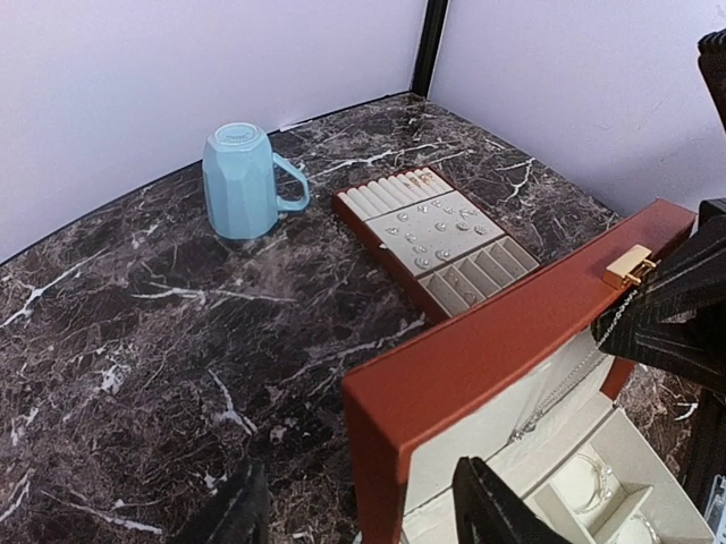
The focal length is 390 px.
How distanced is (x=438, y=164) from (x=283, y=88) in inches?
10.90

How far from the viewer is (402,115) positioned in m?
0.67

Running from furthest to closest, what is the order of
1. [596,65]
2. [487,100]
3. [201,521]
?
[487,100] > [596,65] > [201,521]

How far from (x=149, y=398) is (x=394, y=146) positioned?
488 mm

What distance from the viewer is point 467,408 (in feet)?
0.29

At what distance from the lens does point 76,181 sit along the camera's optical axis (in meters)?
0.41

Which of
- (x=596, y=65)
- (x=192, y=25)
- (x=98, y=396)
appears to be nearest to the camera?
(x=98, y=396)

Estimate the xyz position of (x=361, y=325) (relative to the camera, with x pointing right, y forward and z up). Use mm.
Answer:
(8, 363, -49)

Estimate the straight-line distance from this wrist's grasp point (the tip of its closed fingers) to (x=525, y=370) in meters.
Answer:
0.05

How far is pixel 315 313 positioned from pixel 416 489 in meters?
0.23

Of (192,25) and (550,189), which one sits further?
(550,189)

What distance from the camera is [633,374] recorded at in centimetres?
34.7

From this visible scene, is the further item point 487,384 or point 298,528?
point 298,528

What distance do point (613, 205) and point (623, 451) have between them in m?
0.52

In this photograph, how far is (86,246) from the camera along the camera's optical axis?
390 mm

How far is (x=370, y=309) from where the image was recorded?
375 millimetres

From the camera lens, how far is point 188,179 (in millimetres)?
485

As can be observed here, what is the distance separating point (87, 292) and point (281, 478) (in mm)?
278

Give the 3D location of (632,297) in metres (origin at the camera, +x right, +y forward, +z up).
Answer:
(0.105, 0.120, -0.009)

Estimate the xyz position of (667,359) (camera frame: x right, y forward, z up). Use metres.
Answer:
(0.125, 0.117, -0.034)

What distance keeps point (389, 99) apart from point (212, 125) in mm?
358

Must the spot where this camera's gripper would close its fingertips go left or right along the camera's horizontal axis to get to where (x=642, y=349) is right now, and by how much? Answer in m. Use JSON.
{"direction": "right", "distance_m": 0.110}

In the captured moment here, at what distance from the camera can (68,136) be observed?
0.37 meters

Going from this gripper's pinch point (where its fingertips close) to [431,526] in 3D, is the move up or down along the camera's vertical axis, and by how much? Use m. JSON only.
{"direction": "down", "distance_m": 0.092}

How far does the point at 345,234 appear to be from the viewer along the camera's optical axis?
442mm

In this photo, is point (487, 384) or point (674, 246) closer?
point (487, 384)

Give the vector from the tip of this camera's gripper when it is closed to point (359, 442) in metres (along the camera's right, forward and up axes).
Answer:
(-0.001, 0.009, 0.007)
